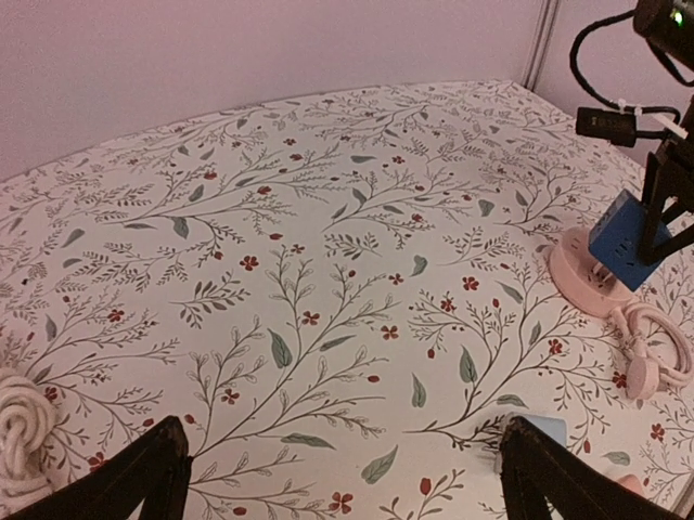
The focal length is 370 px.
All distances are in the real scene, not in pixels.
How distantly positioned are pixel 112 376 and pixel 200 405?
77 millimetres

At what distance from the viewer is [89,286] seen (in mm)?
287

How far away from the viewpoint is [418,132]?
0.508 metres

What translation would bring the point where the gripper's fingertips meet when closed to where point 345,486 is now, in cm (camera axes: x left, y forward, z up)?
(-0.1, 10.7, -9.2)

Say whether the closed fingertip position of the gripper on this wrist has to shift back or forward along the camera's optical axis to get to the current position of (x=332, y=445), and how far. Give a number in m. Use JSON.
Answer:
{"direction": "forward", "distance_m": 0.126}

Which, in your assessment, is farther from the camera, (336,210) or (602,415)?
(336,210)

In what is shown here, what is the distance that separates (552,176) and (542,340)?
29.1 centimetres

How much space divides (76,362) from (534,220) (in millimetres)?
478

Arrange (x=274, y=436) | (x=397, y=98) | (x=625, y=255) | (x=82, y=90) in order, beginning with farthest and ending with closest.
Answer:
1. (x=397, y=98)
2. (x=82, y=90)
3. (x=625, y=255)
4. (x=274, y=436)

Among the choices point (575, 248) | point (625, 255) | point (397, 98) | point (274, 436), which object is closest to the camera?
point (274, 436)

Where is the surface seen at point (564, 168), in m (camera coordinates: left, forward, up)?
(-0.336, 0.485, 0.131)

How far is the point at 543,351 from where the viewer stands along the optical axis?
27.2 cm

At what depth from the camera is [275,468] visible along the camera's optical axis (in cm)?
20.4

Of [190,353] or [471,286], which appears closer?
[190,353]

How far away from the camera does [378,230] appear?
0.360 metres

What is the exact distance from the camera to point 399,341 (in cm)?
27.6

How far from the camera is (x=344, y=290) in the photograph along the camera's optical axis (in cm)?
30.6

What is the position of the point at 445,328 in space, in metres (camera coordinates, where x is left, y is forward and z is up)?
(-0.081, 0.285, -0.060)

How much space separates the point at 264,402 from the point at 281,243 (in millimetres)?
153

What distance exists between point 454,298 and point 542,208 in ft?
0.663

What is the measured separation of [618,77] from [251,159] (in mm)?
748

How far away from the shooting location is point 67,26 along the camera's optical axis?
1.064ft

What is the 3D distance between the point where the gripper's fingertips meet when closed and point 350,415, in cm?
15.1

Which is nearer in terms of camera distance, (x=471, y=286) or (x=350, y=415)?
(x=350, y=415)

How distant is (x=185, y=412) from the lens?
0.224 metres

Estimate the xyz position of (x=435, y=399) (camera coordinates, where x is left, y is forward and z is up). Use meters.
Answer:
(-0.065, 0.244, -0.103)

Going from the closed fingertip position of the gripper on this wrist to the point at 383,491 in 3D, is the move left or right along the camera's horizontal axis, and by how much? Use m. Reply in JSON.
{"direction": "right", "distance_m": 0.024}
